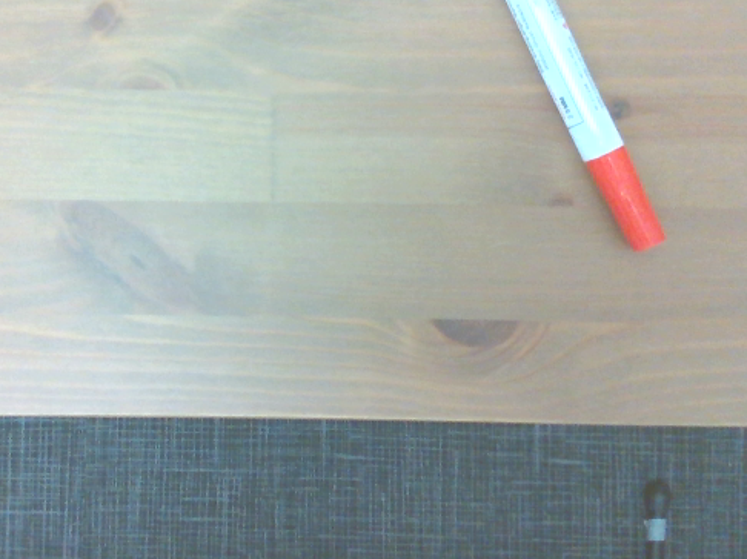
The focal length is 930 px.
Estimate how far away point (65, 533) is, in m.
1.025
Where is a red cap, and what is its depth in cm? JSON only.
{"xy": [615, 175], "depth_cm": 35.5}
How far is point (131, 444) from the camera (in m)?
1.029
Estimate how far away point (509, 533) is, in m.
1.025
